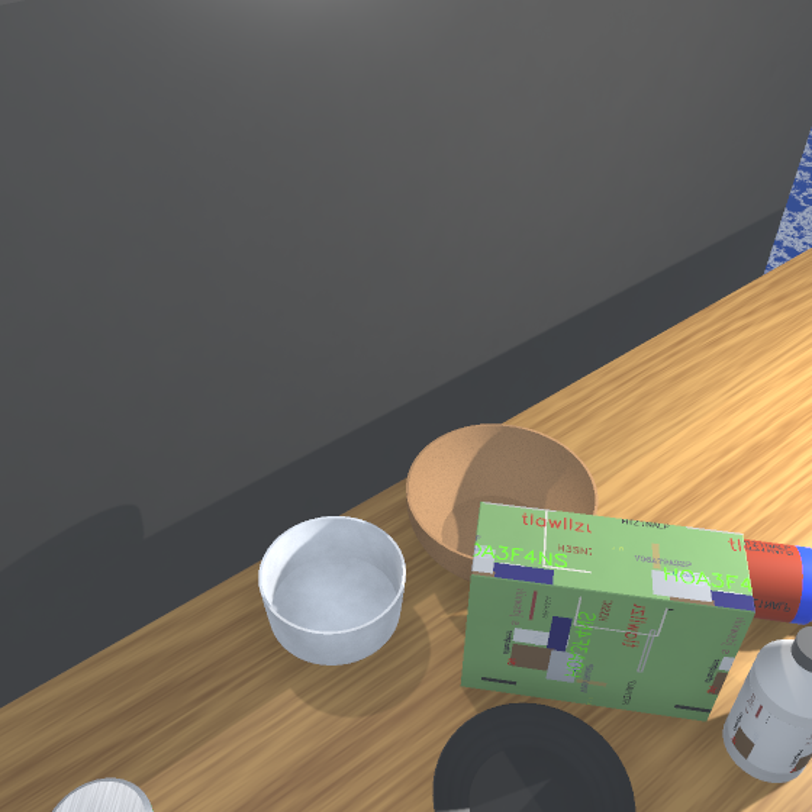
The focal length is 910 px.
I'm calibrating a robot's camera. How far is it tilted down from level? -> 42 degrees
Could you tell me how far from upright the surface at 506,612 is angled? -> 0 degrees
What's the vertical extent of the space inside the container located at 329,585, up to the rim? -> 4.9 cm
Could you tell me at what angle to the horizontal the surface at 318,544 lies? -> 85 degrees
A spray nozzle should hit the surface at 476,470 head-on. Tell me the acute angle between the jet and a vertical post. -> 53 degrees
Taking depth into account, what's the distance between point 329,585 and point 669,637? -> 30.7 cm
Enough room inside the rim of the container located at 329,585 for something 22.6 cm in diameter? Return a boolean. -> false
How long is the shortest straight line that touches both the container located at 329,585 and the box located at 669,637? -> 5.7 cm
